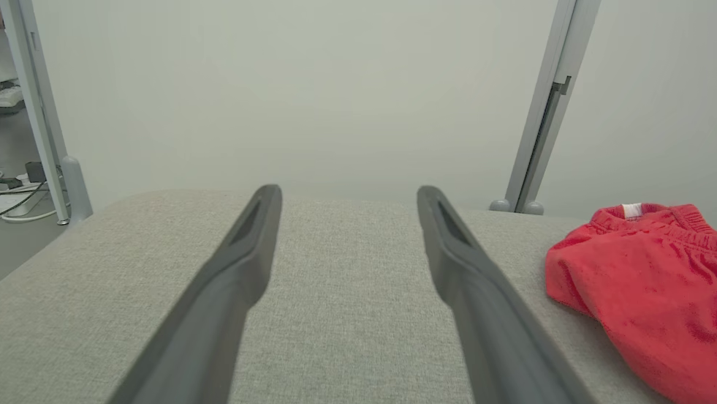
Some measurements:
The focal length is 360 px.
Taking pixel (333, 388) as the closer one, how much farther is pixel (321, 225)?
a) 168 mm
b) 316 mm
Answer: a)
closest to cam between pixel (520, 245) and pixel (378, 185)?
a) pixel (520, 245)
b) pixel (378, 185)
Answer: a)
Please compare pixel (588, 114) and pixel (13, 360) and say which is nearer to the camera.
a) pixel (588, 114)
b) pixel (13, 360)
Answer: b)
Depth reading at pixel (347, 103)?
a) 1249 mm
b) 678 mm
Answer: b)
